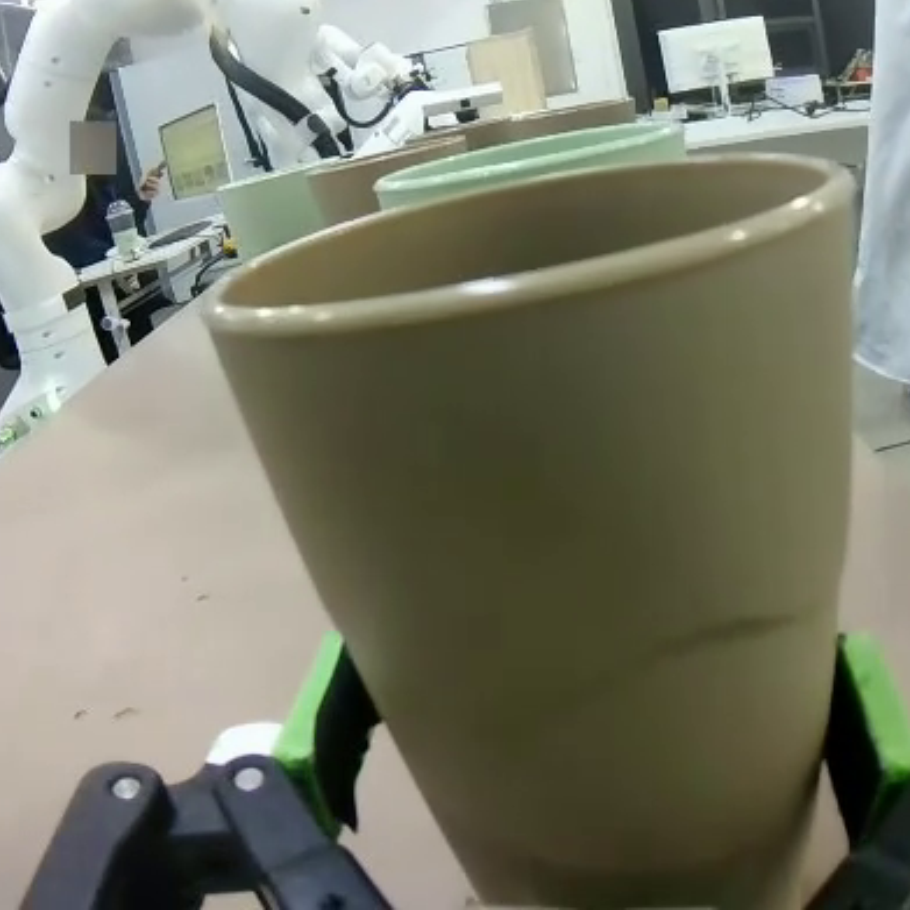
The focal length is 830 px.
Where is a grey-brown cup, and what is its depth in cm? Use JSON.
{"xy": [548, 408], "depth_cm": 6.2}
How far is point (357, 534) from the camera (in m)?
0.072
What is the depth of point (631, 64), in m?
5.932
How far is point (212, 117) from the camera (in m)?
3.070
